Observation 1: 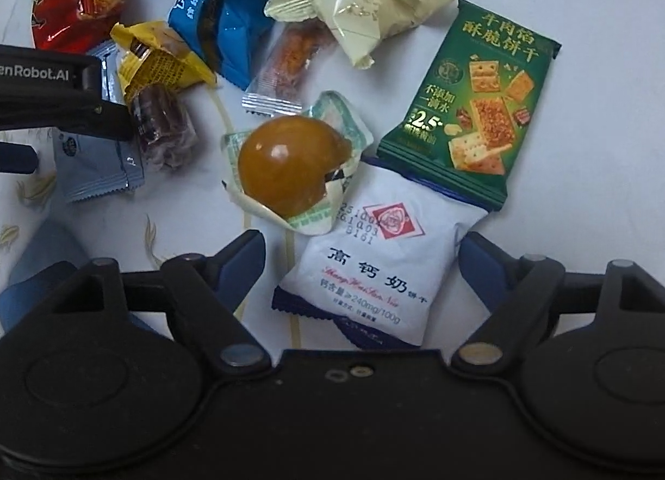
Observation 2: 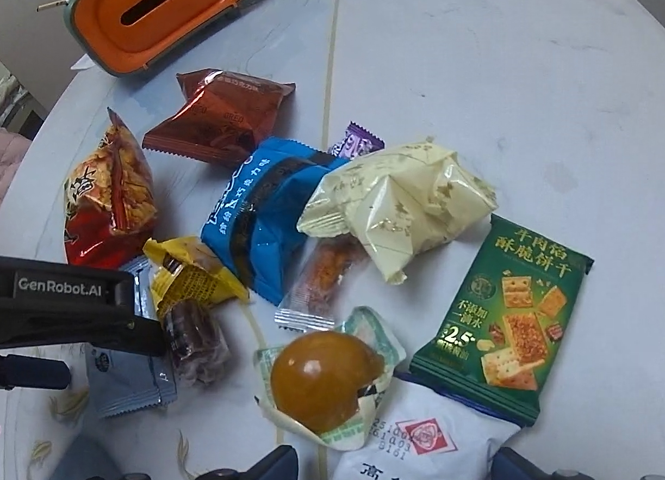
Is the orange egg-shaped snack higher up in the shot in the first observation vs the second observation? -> Yes
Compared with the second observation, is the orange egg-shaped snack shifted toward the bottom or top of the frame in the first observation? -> Top
